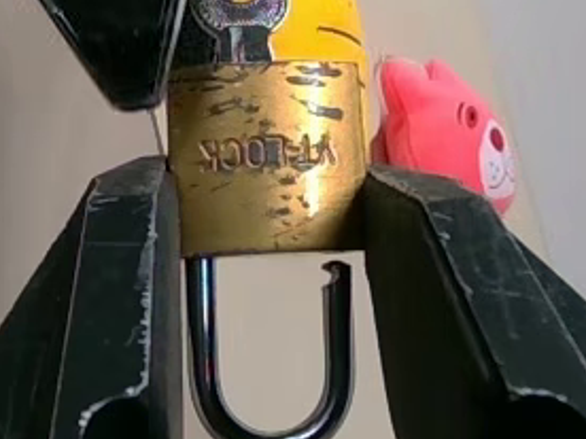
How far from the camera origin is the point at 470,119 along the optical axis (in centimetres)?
38.0

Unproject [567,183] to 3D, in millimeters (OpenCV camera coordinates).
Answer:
(176, -24, 561)

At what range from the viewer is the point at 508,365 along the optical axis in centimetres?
6.7

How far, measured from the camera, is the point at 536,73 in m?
0.56

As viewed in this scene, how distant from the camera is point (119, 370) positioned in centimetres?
6.4

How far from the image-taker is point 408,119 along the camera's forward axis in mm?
370

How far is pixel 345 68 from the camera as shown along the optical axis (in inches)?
4.26

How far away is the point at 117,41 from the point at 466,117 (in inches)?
12.22

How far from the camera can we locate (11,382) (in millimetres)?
65

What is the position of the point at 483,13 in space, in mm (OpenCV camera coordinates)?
(129, -141, 576)

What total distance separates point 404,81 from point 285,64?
279 mm

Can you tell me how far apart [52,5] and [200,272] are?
0.128ft

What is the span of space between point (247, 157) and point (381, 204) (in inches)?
0.66

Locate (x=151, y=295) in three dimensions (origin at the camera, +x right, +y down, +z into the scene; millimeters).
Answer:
(-12, 6, 71)

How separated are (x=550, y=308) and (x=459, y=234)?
0.49 inches

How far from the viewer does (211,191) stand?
0.10 meters

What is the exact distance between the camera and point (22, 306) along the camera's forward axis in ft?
0.24
